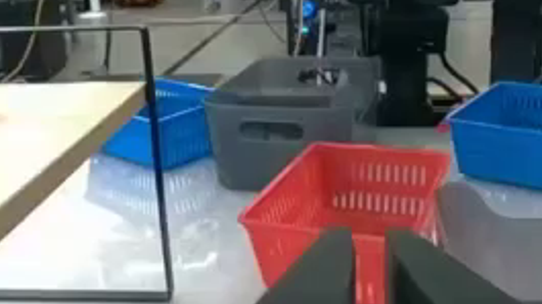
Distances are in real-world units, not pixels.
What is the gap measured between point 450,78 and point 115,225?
42.7 centimetres

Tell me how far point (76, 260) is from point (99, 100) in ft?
0.612

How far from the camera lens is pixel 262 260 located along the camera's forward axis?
454 millimetres

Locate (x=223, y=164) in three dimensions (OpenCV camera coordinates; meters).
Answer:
(-0.044, 0.011, 0.632)

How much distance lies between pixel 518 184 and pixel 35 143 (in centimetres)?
43.2

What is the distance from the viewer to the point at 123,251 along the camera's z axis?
0.541 m

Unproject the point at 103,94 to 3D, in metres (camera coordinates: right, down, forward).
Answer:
(-0.102, -0.035, 0.412)

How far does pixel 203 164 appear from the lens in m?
0.696

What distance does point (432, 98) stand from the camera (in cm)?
76.8

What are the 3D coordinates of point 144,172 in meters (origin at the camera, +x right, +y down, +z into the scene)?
(-0.128, 0.021, 0.685)

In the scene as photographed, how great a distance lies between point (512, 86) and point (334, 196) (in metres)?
0.257

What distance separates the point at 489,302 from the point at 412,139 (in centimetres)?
64.4

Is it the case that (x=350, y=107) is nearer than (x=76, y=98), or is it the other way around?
(x=76, y=98)

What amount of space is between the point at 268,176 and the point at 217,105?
8.2 cm

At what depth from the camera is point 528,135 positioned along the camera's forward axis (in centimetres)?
56.7

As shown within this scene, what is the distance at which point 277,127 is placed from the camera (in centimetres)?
60.1

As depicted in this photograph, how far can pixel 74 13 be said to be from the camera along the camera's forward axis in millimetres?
3566

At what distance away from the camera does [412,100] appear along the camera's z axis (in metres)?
0.745

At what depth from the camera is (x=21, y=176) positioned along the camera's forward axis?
0.956 feet
